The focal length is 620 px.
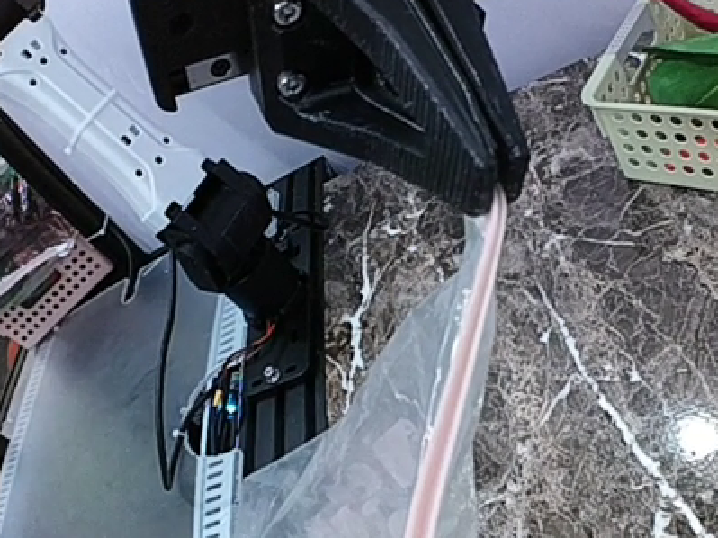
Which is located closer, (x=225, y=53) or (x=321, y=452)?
(x=225, y=53)

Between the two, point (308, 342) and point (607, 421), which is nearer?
point (607, 421)

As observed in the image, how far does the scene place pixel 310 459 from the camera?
42.4cm

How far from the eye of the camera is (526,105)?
57.7cm

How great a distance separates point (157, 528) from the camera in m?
0.470

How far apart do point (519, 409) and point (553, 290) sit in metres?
0.094

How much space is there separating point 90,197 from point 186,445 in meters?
0.377

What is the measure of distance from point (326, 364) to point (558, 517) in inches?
9.13

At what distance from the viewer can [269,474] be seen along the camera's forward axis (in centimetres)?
44.3

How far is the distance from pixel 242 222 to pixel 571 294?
9.97 inches

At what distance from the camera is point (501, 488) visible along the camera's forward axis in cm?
34.4

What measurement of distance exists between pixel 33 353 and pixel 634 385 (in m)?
0.808

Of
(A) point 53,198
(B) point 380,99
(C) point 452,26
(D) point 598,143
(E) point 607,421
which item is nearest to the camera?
(C) point 452,26

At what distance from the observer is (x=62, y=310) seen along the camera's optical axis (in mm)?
804

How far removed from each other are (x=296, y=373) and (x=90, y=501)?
0.860 feet

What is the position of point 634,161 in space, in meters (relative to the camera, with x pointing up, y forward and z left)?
(0.082, 0.422, -0.203)

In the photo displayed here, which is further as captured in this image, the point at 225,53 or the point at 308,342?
the point at 308,342

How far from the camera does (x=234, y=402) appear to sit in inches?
20.42

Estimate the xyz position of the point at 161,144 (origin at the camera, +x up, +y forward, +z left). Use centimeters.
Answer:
(9.5, 45.2, 15.2)

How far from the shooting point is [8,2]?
1.274 feet

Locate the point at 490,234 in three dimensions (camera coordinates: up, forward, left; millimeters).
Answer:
(6, 113, -24)

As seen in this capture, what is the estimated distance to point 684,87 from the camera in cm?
39.5

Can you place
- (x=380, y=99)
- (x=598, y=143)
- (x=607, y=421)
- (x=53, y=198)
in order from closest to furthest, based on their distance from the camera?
1. (x=380, y=99)
2. (x=607, y=421)
3. (x=598, y=143)
4. (x=53, y=198)
